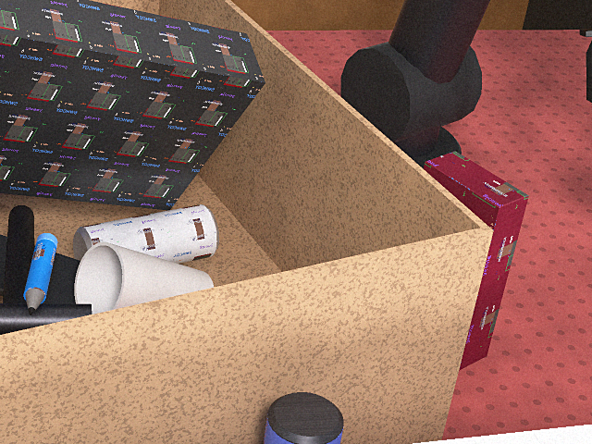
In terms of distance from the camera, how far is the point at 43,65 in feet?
3.124

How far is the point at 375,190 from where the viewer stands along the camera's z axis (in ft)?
3.305

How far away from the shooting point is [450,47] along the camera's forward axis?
1265 mm

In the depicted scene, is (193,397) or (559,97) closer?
(193,397)

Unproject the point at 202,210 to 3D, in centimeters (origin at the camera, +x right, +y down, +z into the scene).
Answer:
(-9.2, -1.1, 116.6)

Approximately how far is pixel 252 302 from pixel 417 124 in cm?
55.0

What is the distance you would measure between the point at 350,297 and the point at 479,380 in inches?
11.28

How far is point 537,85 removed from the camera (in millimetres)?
1639

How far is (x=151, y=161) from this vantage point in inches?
43.25

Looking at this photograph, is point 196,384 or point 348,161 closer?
point 196,384

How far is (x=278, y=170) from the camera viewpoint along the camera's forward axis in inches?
45.45

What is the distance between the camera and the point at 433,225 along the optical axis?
0.941 meters

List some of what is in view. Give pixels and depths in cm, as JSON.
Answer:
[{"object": "cup", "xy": [137, 278], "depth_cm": 100.7}, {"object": "marker", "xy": [40, 271], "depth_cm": 92.1}]

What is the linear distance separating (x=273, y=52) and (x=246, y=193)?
170 millimetres

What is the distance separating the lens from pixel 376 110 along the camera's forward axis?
4.318 ft

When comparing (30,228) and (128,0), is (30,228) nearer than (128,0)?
Yes

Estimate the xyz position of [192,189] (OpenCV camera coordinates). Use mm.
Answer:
(-112, -36, 1299)

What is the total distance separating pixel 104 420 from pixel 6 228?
1.489 feet
